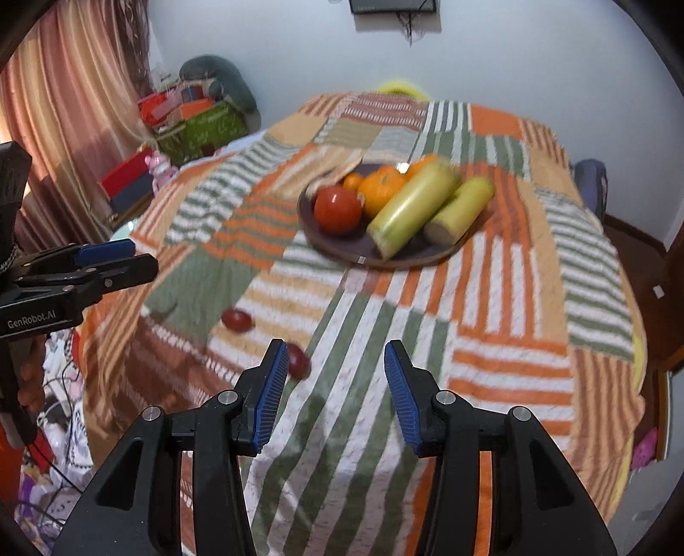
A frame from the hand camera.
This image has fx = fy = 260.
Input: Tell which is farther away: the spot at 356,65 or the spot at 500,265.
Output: The spot at 356,65.
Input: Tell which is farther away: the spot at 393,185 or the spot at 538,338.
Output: The spot at 393,185.
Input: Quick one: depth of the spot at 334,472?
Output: 5.3 in.
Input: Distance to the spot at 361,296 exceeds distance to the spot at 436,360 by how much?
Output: 1.6 in.
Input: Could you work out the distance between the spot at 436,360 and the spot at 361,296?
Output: 3.2 in.
